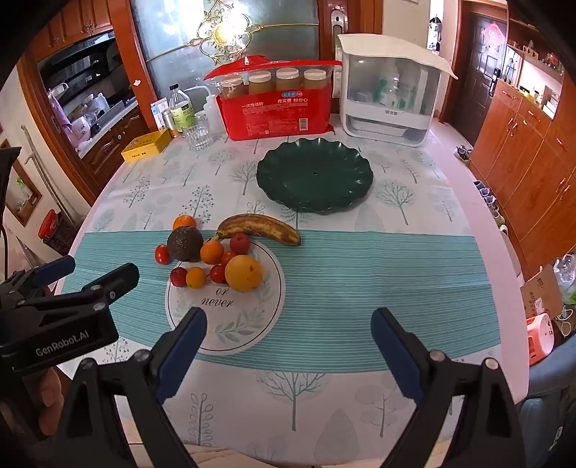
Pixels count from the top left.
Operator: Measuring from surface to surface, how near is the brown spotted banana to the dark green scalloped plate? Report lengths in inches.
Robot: roughly 1.9 inches
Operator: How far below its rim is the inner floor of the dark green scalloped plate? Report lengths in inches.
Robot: roughly 0.7 inches
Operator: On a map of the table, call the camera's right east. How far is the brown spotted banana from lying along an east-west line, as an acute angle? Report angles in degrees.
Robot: roughly 9 deg
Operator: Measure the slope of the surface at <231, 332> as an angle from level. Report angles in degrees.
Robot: roughly 3 deg
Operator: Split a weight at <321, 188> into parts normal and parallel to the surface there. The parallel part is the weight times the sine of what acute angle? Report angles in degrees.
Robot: roughly 2 deg
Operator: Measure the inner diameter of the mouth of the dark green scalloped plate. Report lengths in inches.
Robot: roughly 8.7 inches
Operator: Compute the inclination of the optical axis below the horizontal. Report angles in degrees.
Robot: roughly 54 deg
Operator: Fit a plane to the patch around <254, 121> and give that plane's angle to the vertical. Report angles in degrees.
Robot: roughly 8 deg
